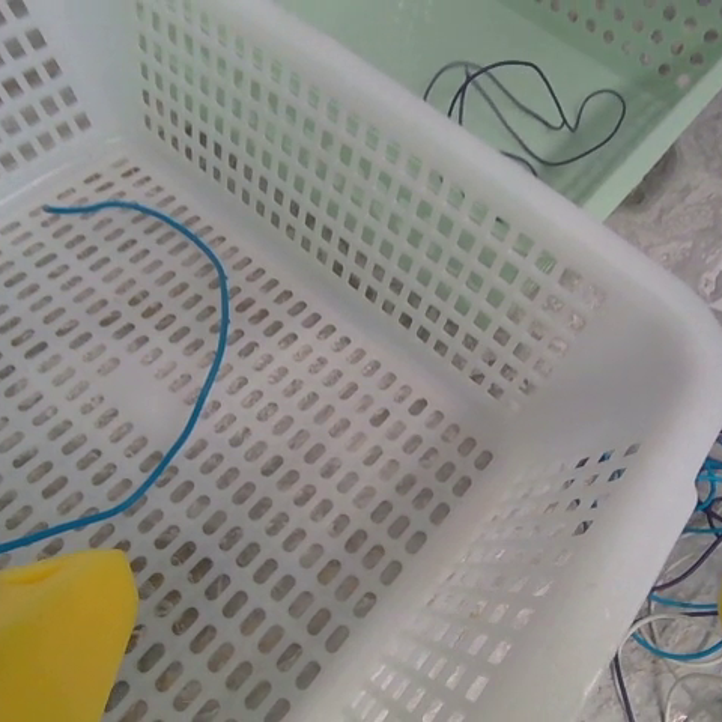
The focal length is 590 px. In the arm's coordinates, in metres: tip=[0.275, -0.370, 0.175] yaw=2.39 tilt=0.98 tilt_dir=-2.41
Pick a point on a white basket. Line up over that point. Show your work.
White basket: at (418, 512)
Going straight down, the gripper lands at: (375, 650)
Error right in the image: about 0.017 m
Error up in the image: about 0.054 m
Image right, in the arm's axes = (cos(yaw), sin(yaw)) = (cos(2.39), sin(2.39)) = (-0.731, 0.683)
Image up, in the arm's axes = (-sin(yaw), cos(yaw)) = (-0.683, -0.731)
Move = error right * image right + error up * image up = 0.017 * (-0.731, 0.683) + 0.054 * (-0.683, -0.731) = (-0.049, -0.028) m
Target = tip + move = (0.275, -0.370) + (-0.049, -0.028) = (0.226, -0.398) m
Length of the move = sqrt((-0.049)^2 + (-0.028)^2) = 0.056 m
Lined up to begin with (within 0.02 m)? 0.056 >= 0.02, so no
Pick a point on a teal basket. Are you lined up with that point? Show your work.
Teal basket: at (667, 53)
Going straight down, the gripper lands at: (375, 650)
Error right in the image: about 0.172 m
Error up in the image: about 0.347 m
Image right, in the arm's axes = (cos(yaw), sin(yaw)) = (cos(2.39), sin(2.39)) = (-0.731, 0.683)
Image up, in the arm's axes = (-sin(yaw), cos(yaw)) = (-0.683, -0.731)
Move = error right * image right + error up * image up = 0.172 * (-0.731, 0.683) + 0.347 * (-0.683, -0.731) = (-0.363, -0.136) m
Target = tip + move = (0.275, -0.370) + (-0.363, -0.136) = (-0.088, -0.506) m
Length of the move = sqrt((-0.363)^2 + (-0.136)^2) = 0.388 m
Lined up (within 0.02 m)? 0.388 >= 0.02, so no
